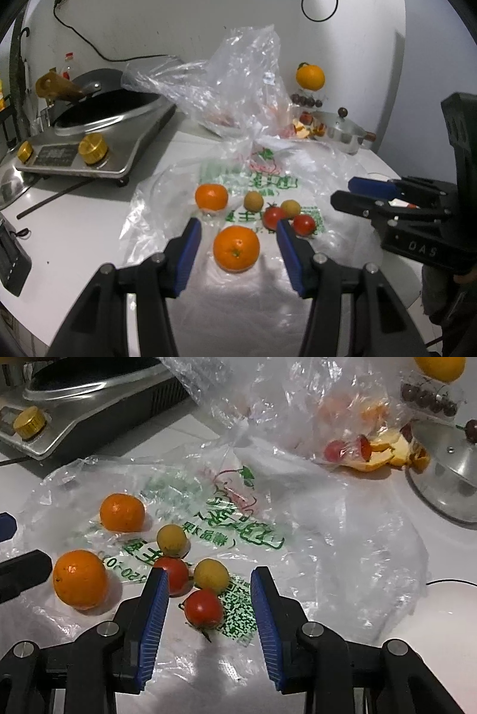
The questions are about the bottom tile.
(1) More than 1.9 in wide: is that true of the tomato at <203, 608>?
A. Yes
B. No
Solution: B
